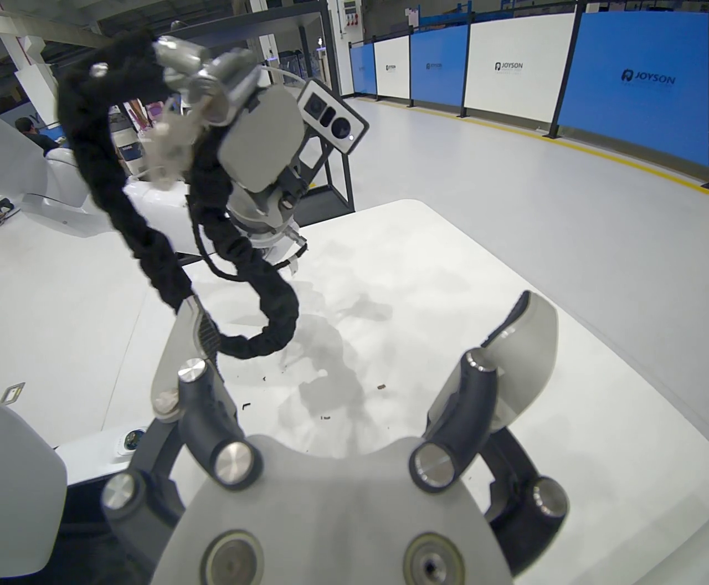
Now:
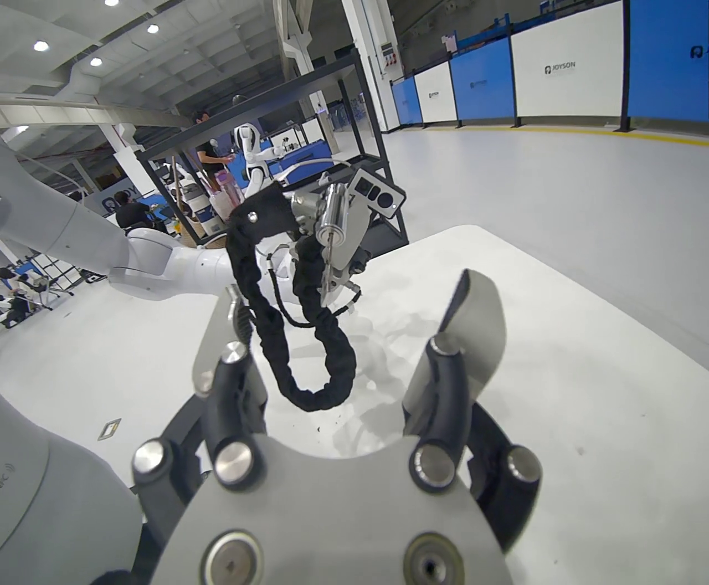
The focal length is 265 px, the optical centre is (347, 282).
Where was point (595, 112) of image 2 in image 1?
[531, 115]
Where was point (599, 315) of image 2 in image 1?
[511, 285]
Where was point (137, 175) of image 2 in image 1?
[41, 100]
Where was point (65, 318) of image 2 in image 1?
out of view
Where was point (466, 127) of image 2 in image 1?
[417, 108]
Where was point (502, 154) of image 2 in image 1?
[446, 141]
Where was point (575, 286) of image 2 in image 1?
[495, 261]
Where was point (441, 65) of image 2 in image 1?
[401, 38]
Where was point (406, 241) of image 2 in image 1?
[353, 210]
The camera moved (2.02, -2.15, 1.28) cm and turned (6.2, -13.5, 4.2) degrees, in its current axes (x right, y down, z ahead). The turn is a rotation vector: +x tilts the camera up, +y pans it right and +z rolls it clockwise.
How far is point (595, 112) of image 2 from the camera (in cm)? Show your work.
Match in image 1: (531, 115)
Lens distortion: too large to triangulate
Depth by eye ≈ 262.0 cm
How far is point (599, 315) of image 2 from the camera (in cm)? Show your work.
Match in image 1: (511, 285)
Lens distortion: too large to triangulate
Depth by eye ≈ 35.3 cm
